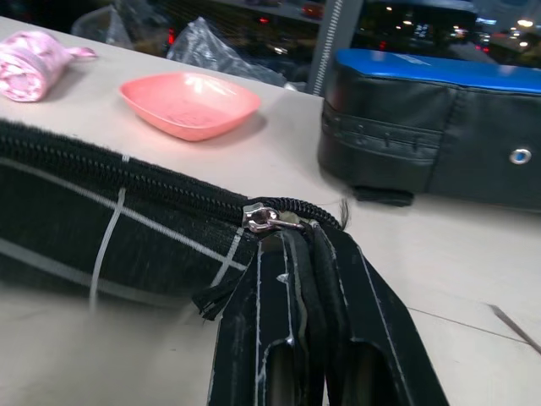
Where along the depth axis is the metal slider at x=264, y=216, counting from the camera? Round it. 0.11 meters
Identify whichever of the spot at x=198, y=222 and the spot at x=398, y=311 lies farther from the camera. the spot at x=198, y=222
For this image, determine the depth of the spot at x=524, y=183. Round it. 0.28 meters
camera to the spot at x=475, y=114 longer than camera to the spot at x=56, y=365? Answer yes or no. yes
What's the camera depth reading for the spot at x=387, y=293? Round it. 0.07 meters
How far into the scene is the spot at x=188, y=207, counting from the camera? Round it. 0.11 meters
